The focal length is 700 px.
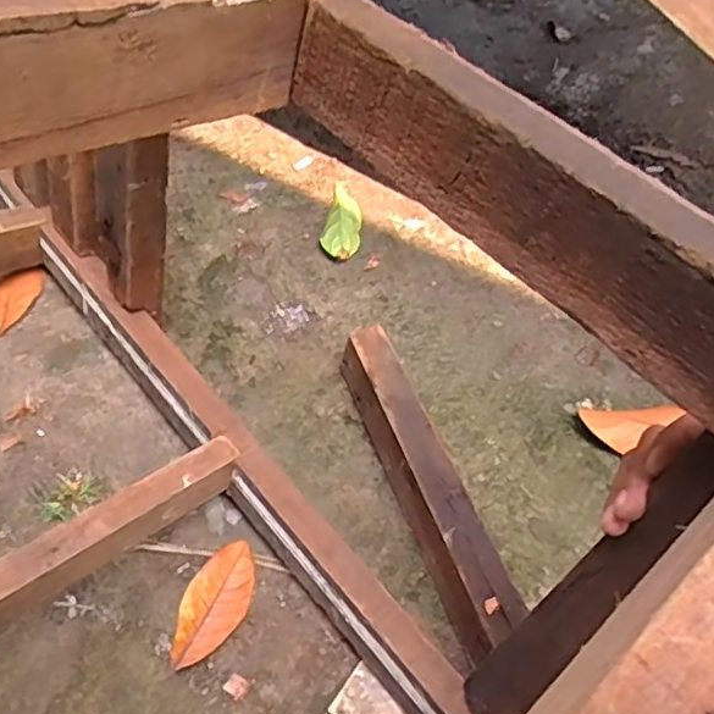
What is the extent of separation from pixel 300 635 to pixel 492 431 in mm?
287

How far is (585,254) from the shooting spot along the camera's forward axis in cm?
29.6

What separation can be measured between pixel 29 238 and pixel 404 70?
0.606 meters

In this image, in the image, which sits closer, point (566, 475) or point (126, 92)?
point (126, 92)

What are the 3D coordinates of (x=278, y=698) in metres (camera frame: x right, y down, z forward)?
(-0.065, 0.286, 0.583)

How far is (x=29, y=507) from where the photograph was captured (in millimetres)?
670

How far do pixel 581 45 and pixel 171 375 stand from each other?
3.216 feet

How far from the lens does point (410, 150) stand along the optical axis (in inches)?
13.56

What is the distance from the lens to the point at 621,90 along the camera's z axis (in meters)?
1.173

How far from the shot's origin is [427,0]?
4.276 feet

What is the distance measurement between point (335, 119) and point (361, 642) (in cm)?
42.1

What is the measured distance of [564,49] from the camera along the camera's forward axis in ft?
4.014

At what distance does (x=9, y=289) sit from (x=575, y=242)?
72.3 cm

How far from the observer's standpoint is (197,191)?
95.0cm

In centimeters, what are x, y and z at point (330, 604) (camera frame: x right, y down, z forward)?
(-2.3, 21.3, 60.0)

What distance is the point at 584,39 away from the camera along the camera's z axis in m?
1.262

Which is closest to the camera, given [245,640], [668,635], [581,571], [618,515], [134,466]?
[668,635]

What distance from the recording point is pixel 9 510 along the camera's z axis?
665 mm

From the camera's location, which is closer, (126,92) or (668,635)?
(668,635)

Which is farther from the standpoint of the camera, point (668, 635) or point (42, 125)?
point (42, 125)

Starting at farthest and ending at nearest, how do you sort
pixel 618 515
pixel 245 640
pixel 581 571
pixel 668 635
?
pixel 245 640
pixel 581 571
pixel 618 515
pixel 668 635

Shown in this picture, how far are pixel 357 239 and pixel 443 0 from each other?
669mm

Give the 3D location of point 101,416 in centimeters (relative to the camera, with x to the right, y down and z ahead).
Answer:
(-26.9, 6.3, 73.3)
